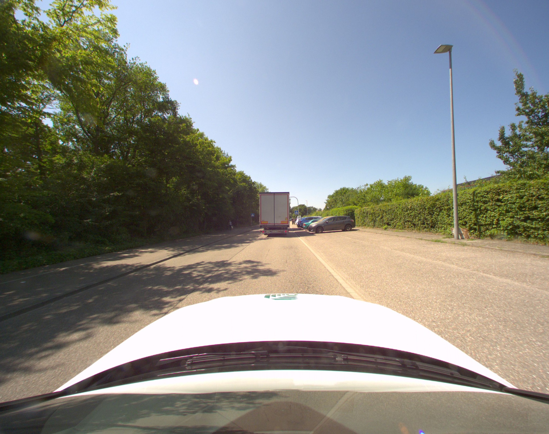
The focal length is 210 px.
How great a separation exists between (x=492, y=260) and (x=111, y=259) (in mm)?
13815

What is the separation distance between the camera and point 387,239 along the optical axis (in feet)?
37.4

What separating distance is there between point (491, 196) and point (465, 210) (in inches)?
48.1

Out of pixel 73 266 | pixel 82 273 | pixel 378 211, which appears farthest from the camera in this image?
pixel 378 211

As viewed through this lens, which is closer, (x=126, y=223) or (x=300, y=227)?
(x=126, y=223)

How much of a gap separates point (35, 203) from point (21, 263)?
9.04 ft

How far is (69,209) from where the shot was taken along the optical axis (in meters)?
10.4

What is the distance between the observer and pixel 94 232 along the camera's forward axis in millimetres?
12071

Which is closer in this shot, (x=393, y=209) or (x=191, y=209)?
(x=393, y=209)

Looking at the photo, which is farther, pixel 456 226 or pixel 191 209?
pixel 191 209

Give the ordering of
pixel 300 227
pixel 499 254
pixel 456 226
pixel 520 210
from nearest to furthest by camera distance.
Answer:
1. pixel 499 254
2. pixel 520 210
3. pixel 456 226
4. pixel 300 227

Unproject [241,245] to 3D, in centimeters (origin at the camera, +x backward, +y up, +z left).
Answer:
(-1331, -189, 241)

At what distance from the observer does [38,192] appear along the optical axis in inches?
382

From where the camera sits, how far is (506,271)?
15.1 feet

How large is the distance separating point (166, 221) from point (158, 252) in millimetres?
8212

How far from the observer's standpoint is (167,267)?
7643 millimetres

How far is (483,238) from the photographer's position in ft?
28.4

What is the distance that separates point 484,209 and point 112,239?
19.1m

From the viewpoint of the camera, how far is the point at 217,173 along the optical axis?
19252mm

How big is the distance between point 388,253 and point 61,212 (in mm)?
15334

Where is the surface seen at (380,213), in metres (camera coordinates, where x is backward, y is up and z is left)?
(-17.67, 0.20, -8.76)

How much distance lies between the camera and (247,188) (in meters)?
42.4

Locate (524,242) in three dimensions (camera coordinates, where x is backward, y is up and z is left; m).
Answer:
(-7.18, -0.91, -8.61)
